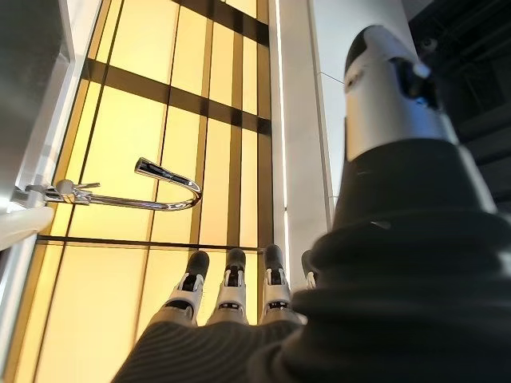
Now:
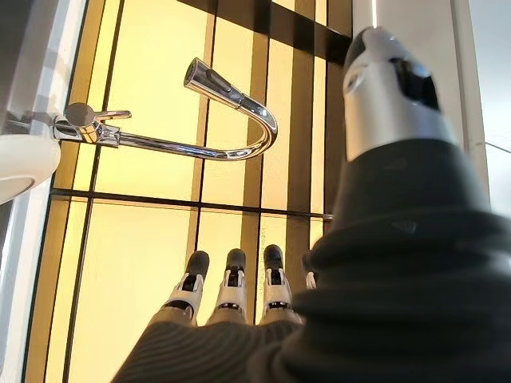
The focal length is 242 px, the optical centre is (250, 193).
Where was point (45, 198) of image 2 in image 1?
[33, 242]
